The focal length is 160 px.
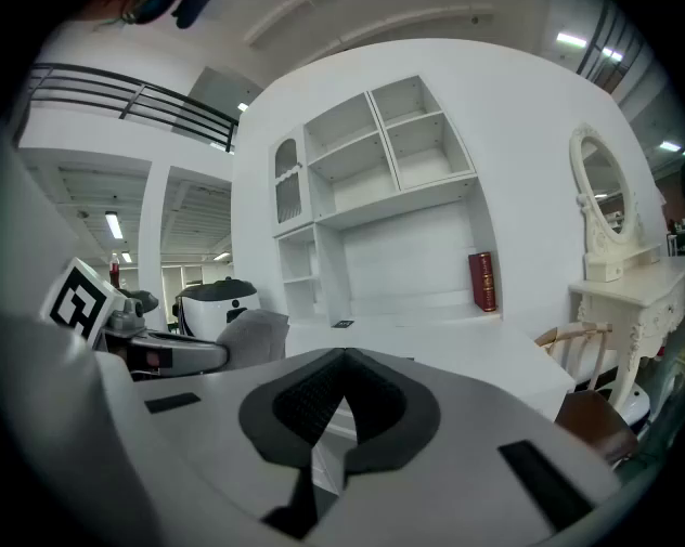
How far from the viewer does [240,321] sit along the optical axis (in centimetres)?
18.3

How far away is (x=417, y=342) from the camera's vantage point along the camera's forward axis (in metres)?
0.452

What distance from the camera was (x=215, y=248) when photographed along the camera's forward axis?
475.8 cm

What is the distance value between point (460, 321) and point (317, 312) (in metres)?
0.824

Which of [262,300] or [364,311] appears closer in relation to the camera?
[364,311]

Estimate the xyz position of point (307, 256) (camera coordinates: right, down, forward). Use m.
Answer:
(-0.239, -0.118, 1.091)

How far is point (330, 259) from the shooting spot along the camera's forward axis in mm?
830

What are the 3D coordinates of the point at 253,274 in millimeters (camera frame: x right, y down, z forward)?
(-876, 14, 1491)

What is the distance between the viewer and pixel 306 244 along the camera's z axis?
1102 mm

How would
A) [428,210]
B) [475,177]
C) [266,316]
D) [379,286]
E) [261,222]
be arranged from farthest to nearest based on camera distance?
[261,222] > [379,286] > [428,210] > [475,177] > [266,316]

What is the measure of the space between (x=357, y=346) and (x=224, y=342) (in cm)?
42.6

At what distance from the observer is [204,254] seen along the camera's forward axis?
16.085 feet

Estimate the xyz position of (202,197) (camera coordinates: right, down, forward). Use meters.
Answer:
(-2.407, -1.282, 2.137)

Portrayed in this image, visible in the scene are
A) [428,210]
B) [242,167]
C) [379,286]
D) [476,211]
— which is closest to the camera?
[476,211]

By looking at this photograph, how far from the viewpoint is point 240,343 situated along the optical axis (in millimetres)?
171

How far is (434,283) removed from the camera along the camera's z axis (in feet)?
2.464

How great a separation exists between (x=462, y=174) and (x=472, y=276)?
43.2 cm

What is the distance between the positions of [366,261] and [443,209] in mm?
492

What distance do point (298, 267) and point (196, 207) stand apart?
10.027 ft

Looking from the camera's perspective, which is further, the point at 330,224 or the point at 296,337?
the point at 330,224

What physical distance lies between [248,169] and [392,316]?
2.072m

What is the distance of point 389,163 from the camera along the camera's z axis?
22.45 inches

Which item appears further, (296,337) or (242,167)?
(242,167)
